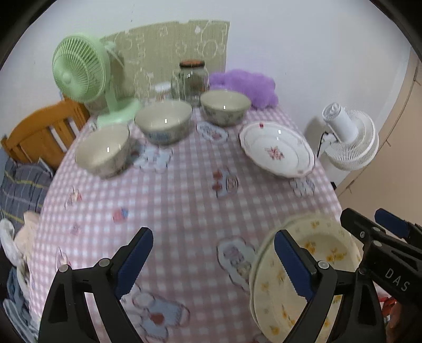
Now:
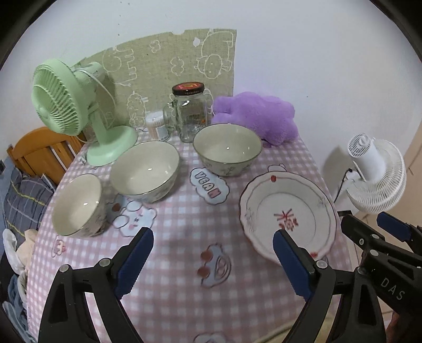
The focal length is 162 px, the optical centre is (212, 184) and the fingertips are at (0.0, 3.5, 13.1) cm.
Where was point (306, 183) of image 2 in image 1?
[287, 130]
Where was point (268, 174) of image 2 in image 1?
[257, 123]
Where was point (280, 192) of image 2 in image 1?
[267, 135]
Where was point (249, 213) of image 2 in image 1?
[247, 145]
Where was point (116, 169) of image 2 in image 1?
[138, 118]
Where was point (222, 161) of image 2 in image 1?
[224, 109]
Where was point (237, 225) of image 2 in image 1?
[238, 156]
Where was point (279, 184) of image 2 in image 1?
[266, 130]
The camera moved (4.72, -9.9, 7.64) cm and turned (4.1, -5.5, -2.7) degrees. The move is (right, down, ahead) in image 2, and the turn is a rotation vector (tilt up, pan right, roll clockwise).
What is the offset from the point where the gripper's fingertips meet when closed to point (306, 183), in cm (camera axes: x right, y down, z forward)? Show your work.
In image 1: (287, 130)
Lens distortion: too large to triangulate
Depth by eye ≈ 27.1 cm
Right of the camera ≈ 17.9 cm
Down from the camera ≈ -0.1 cm
Offset = (right, down, depth) - fingertips = (17.9, -0.1, 27.1) - (0.0, 3.5, 13.1) = (17.9, -3.6, 14.0) cm
Between the fingers? no
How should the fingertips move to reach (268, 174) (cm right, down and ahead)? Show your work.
In image 1: (257, 123)
Lens distortion: too large to triangulate
Depth by eye ≈ 28.1 cm
Right of the camera ≈ 10.0 cm
Down from the camera ≈ -1.7 cm
Offset = (right, down, depth) - fingertips = (10.0, -1.7, 28.1) - (0.0, 3.5, 13.1) = (10.0, -5.2, 15.0) cm
Between the fingers? no
